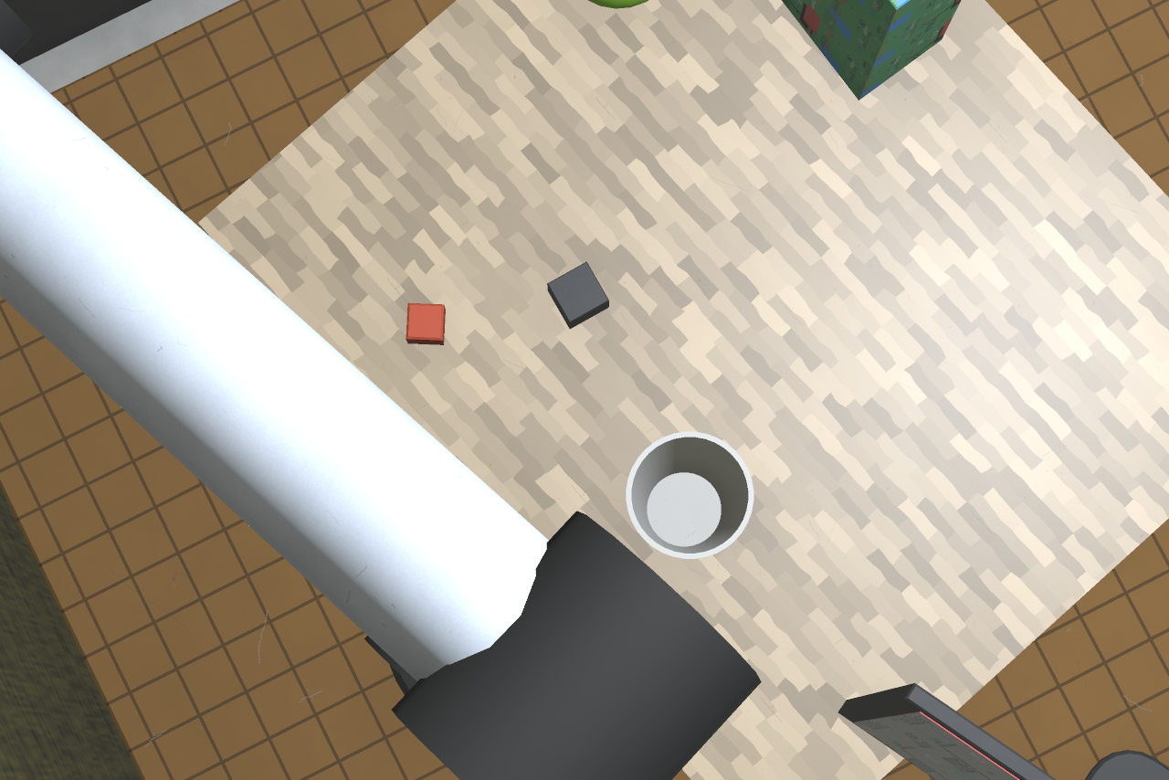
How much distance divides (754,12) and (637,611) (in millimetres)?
820

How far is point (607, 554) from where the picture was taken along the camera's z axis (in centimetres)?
93.9

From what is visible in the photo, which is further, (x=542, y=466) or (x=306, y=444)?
(x=542, y=466)

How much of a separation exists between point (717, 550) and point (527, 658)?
63.0 cm

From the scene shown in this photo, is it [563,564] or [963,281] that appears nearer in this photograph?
[563,564]

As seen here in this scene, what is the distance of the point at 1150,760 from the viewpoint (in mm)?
1626

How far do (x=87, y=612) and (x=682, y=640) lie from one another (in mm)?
784

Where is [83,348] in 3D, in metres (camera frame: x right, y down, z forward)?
(-0.174, -0.014, 0.996)

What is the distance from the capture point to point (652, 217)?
1.674 meters

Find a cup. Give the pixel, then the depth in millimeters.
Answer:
(689, 495), 1649 millimeters

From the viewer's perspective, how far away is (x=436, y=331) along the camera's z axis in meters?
1.644

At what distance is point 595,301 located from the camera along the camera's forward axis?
1641mm

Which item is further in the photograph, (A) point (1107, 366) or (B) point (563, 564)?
(A) point (1107, 366)

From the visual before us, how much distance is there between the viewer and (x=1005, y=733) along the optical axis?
163.8cm

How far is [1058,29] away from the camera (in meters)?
1.691

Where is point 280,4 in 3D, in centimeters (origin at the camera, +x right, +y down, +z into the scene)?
(-18.0, -22.8, 169.3)

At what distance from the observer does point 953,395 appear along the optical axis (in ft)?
5.449

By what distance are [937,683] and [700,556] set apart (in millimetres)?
180
